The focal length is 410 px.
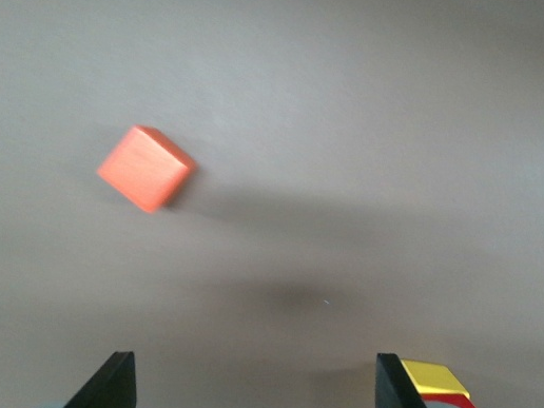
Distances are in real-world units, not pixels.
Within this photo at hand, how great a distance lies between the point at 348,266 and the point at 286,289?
62 millimetres

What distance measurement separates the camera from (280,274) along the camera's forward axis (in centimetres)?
38.2

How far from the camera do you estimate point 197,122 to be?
1.185 feet

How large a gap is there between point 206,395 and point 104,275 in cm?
15.2

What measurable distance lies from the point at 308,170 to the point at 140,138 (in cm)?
14.5

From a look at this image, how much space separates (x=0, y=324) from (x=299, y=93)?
347mm

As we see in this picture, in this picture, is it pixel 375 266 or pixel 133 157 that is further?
pixel 375 266

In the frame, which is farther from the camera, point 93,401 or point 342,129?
point 342,129

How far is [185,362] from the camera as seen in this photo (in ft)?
1.283

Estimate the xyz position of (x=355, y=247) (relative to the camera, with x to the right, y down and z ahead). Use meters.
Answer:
(0.078, 0.040, 0.380)

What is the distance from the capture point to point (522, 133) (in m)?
0.371

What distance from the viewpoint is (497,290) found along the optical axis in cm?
39.0

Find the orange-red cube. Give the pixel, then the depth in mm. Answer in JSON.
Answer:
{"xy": [147, 168], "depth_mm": 319}

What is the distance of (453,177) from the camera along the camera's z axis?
1.229 ft

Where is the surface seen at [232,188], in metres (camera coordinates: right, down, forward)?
(-0.035, -0.014, 0.370)

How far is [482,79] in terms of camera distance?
363 mm

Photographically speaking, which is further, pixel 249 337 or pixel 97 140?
pixel 249 337

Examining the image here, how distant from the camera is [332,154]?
0.368 m
